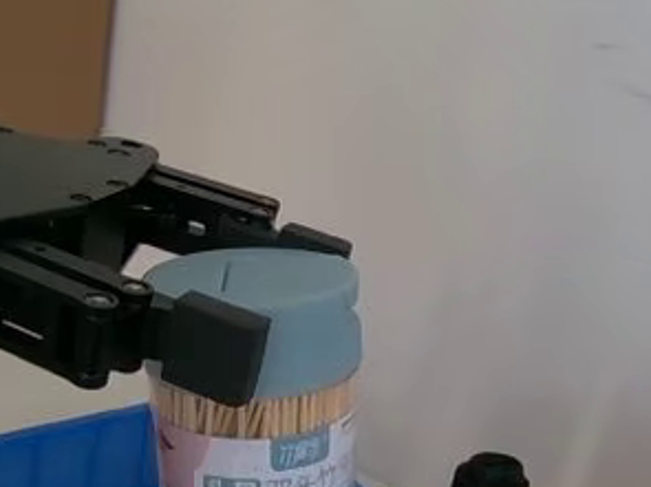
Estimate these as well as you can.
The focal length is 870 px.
* **distance camera to the point at [254, 170]:** 31.7 inches
* **measured depth of the point at [228, 382]:** 6.6 inches
* **the point at [204, 87] camera distance:** 33.3 inches
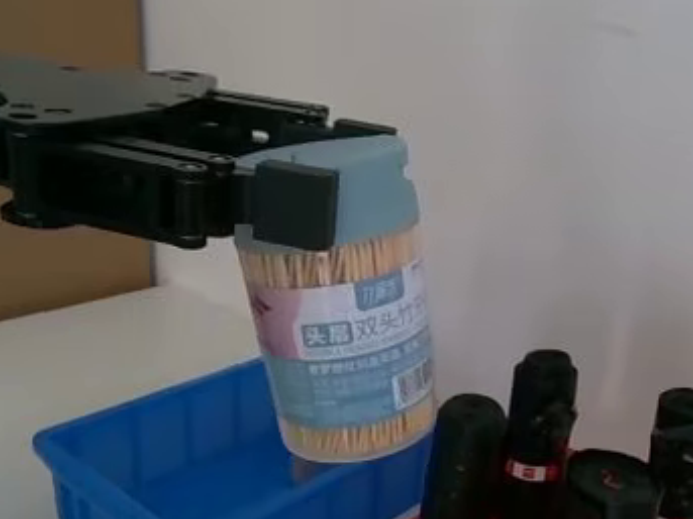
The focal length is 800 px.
* **distance camera to the point at [25, 184]:** 7.5 inches
* **measured depth of the point at [118, 433]:** 22.4 inches
* **the point at [657, 116] camera distance:** 22.1 inches
